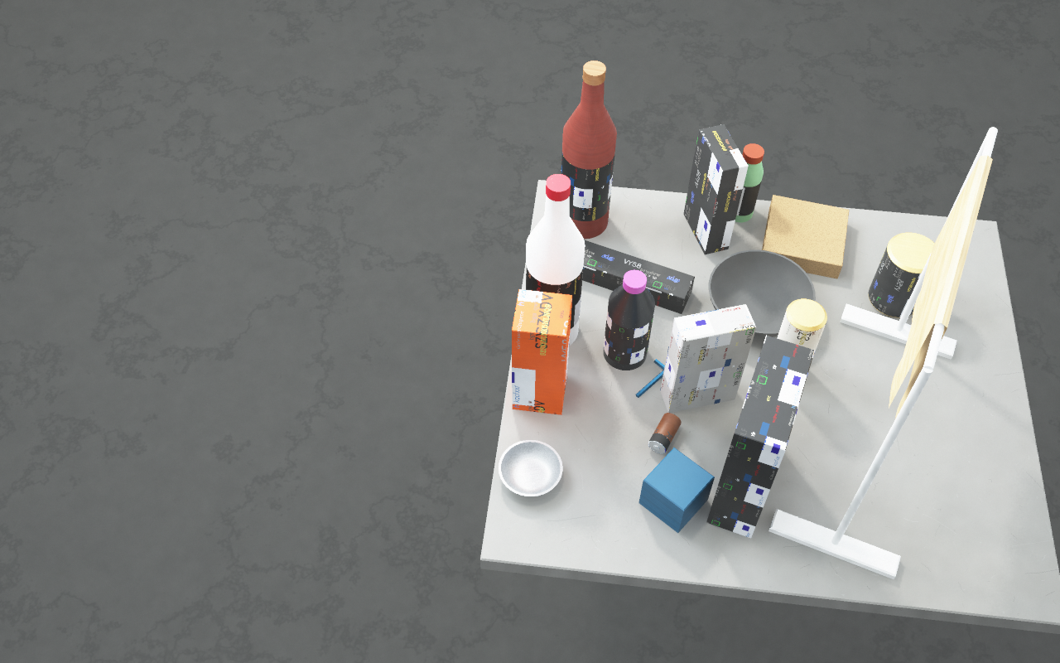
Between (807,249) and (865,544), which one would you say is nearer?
(865,544)

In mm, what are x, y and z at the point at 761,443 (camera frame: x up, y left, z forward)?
(-124, -256, 1219)

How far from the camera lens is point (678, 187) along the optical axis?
8.794 ft

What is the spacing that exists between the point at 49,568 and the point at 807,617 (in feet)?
4.681

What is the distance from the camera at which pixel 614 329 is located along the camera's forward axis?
147.5 centimetres

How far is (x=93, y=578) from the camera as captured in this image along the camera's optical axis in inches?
81.66

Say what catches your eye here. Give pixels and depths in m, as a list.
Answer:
- box [540,350]: 1.379 m
- bottle [628,322]: 1.449 m

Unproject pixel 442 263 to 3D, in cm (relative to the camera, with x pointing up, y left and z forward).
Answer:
(15.7, 20.1, 253.4)

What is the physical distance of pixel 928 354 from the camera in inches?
42.19

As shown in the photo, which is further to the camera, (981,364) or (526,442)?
(981,364)

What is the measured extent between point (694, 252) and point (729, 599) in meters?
0.746

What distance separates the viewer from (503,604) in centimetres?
205.1

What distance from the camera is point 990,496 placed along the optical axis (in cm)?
142.8

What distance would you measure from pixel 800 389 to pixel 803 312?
0.664ft

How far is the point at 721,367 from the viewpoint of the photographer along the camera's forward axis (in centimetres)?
143.4

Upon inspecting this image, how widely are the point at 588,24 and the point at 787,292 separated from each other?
1651 mm

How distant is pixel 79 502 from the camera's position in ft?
7.107

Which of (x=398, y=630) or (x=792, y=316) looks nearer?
(x=792, y=316)
